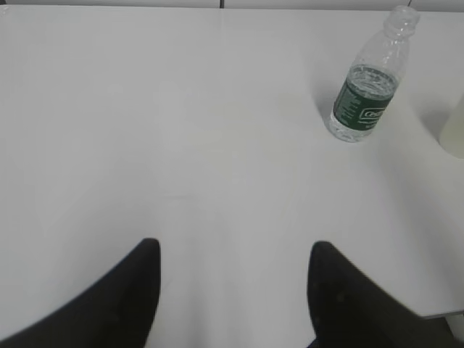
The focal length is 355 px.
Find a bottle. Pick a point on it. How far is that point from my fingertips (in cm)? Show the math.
Where the fingertips would meet: pixel (238, 256), depth ≈ 12.0 cm
Bottle: pixel (366, 83), depth ≈ 41.7 cm
Ahead = object depth - fingertip depth = 41.7 - 12.0 = 29.7 cm
Right of the fingertips ≈ 15.4 cm
Down from the fingertips ≈ -12.3 cm
Distance = √(ahead² + right² + down²) = √(29.7² + 15.4² + (-12.3)²) = 35.6 cm
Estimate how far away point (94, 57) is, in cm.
54.1
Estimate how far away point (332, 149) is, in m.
0.464
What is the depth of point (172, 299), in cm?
32.5
